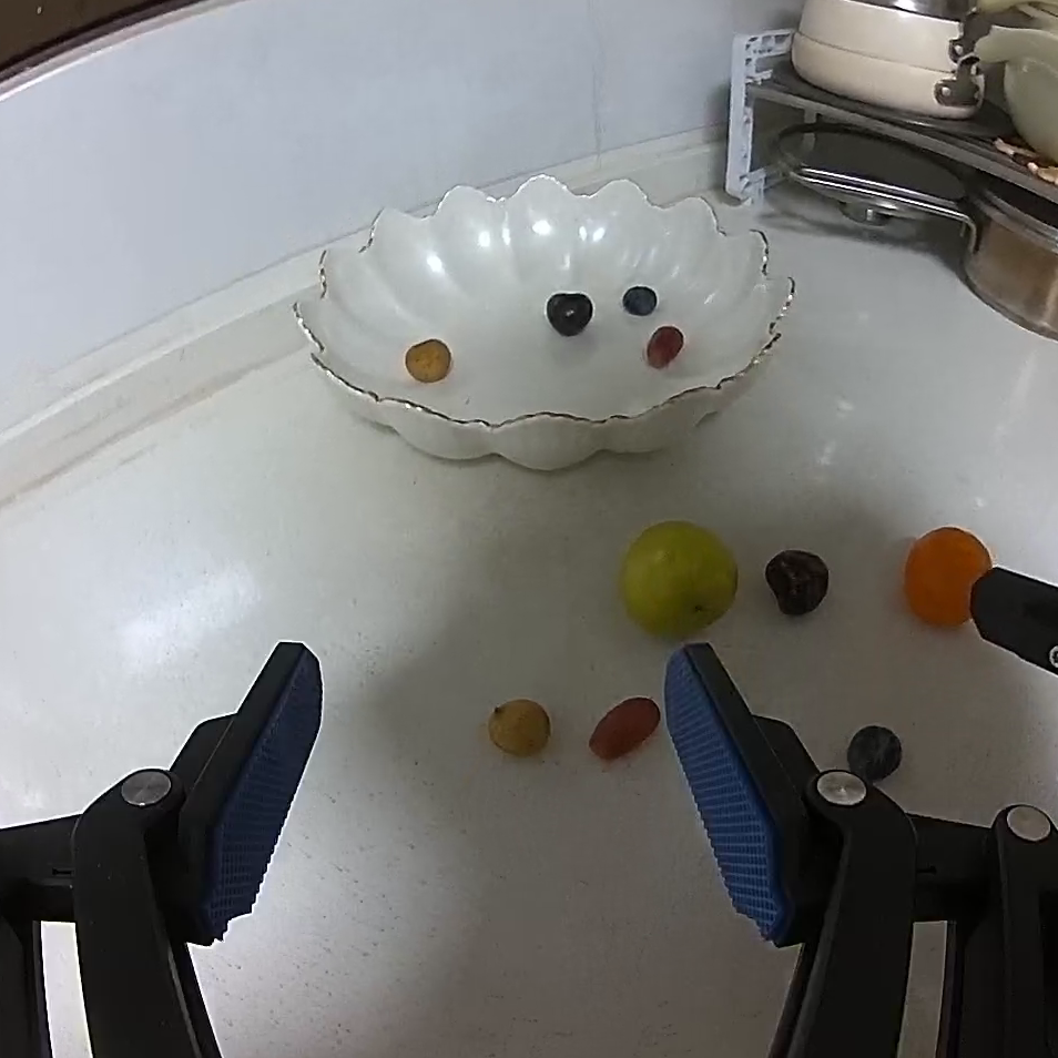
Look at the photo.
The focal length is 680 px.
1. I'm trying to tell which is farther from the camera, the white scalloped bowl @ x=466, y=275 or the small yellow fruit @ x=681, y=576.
the white scalloped bowl
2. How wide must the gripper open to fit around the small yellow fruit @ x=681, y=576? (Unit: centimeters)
approx. 4.7 cm
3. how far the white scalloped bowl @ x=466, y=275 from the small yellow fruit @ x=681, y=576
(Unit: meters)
approx. 0.298 m
